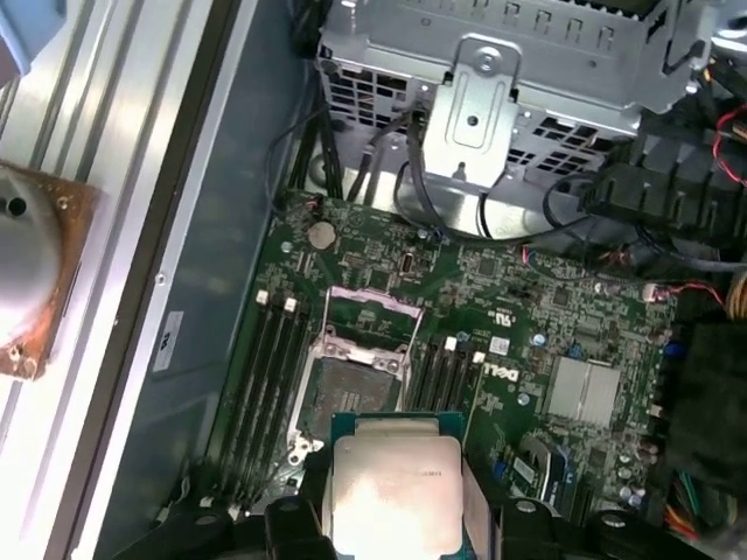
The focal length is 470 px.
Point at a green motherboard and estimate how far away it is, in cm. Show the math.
Pixel: (545, 361)
Edge pixels: (238, 339), (639, 439)
Apparent size = √((639 − 238)² + (439 − 339)²) = 413 px
Actual size ≈ 29.8 cm
Depth = focal length × actual size / apparent size = 470 × 29.8 / 413 = 33.9 cm
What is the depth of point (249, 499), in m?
0.324
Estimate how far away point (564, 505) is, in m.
0.325
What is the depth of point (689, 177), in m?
0.269
